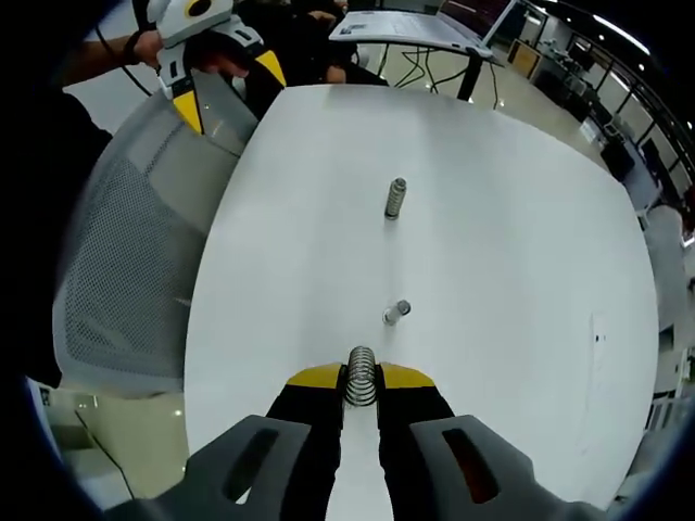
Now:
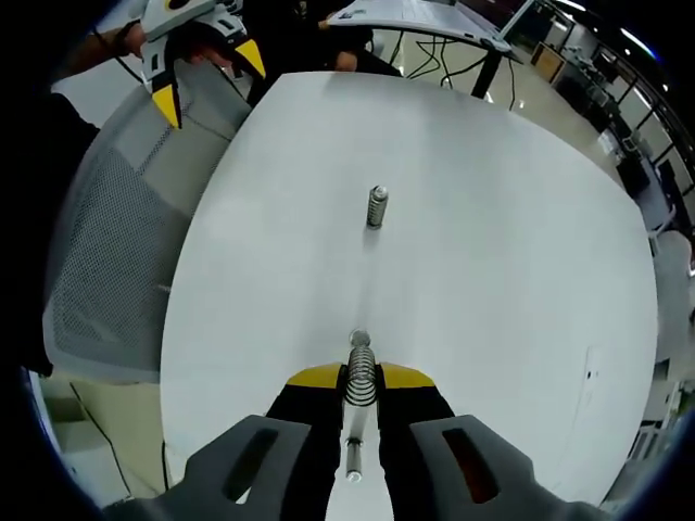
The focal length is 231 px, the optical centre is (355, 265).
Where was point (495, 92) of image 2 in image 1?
[478, 94]
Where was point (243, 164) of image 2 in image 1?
[258, 172]
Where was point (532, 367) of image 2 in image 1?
[547, 337]
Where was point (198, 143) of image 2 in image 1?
[208, 154]
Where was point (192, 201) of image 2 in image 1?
[205, 211]
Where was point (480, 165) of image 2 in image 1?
[476, 161]
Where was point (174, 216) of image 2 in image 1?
[187, 226]
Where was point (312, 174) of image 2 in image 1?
[327, 177]
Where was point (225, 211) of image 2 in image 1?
[244, 215]
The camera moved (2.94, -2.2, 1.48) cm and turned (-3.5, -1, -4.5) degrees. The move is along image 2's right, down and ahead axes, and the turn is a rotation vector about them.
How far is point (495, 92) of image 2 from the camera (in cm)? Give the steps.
In image 1: (478, 94)
Lens distortion: too large to triangulate
Depth by eye ~ 146.4 cm
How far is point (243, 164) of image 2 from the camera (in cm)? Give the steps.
In image 1: (258, 172)
Lens distortion: too large to triangulate
Depth by eye ~ 25.4 cm
